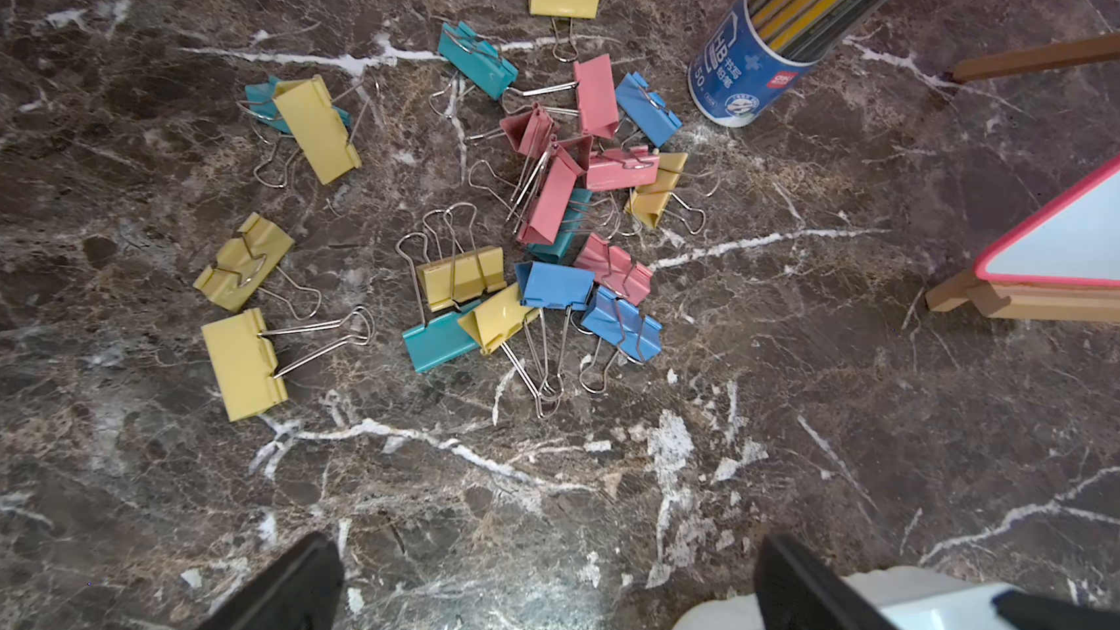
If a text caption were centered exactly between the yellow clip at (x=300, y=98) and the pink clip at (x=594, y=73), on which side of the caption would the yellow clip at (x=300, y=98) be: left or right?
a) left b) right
a)
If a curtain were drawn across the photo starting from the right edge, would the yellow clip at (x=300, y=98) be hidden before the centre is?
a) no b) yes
a)
